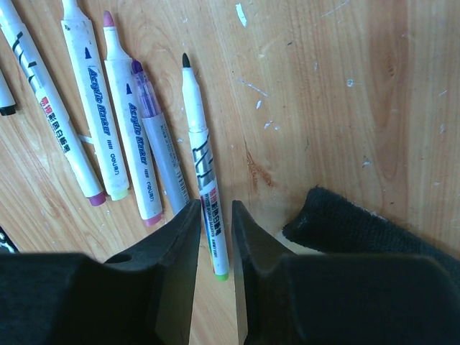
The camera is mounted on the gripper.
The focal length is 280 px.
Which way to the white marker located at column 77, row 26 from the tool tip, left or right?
Going by the photo, left.
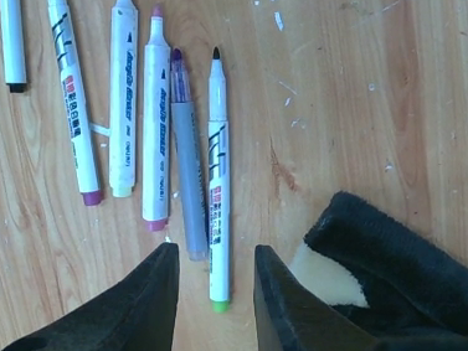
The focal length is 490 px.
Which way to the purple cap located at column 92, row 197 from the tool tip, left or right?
Going by the photo, left.
